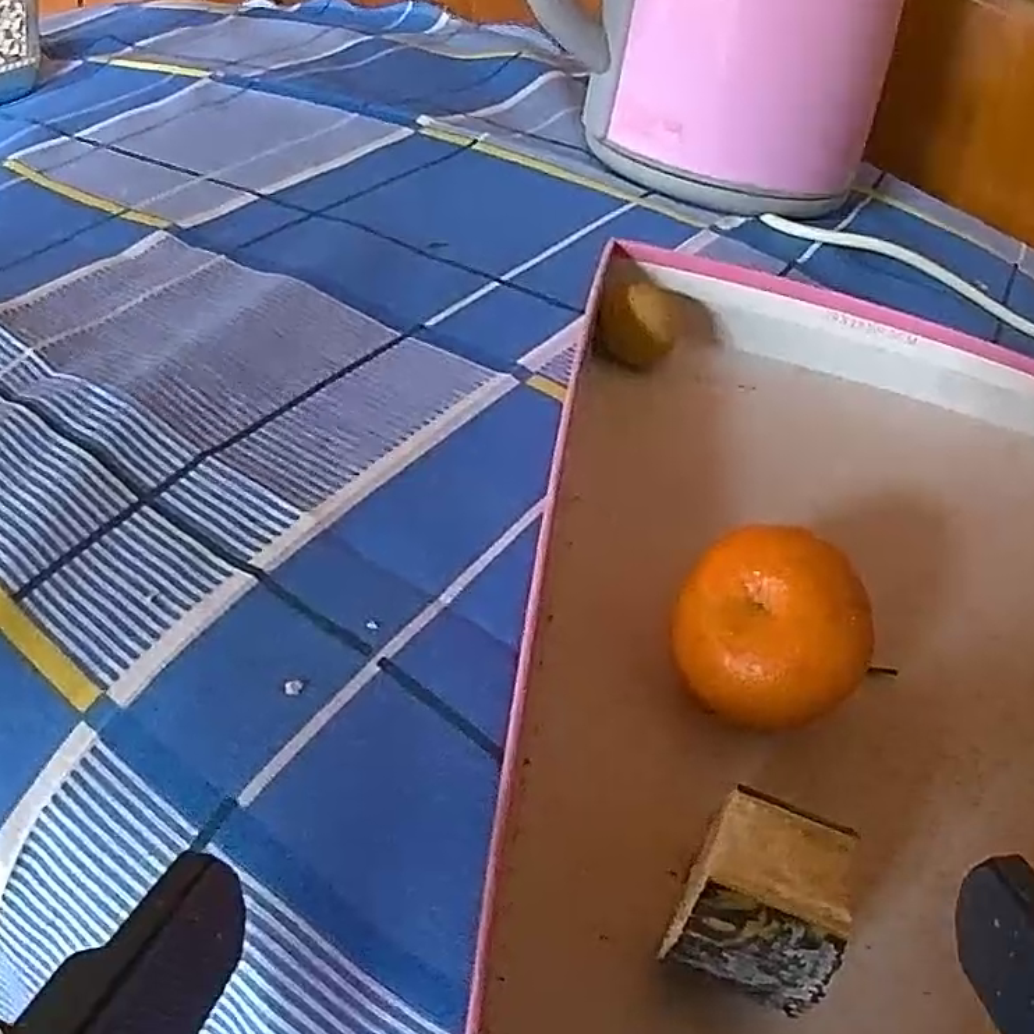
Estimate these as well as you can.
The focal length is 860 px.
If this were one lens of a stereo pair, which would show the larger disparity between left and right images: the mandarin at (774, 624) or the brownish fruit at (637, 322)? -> the mandarin
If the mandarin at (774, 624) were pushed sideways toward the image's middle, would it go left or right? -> left
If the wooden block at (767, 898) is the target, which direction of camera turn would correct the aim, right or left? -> right
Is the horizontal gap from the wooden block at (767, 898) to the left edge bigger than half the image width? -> yes
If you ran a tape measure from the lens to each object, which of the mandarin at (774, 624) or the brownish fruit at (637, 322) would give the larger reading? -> the brownish fruit
